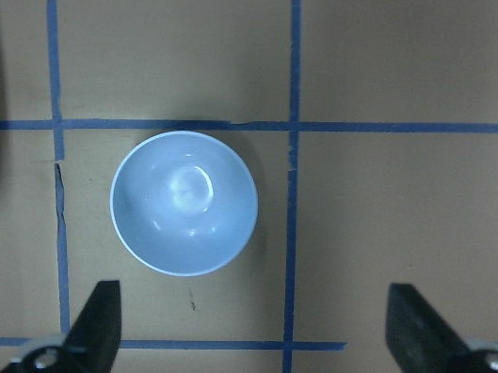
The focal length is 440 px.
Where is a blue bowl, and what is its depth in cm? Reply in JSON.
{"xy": [183, 196], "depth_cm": 45.4}
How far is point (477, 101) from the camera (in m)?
0.443
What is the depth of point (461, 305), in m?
0.472
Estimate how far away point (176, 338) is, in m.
0.481
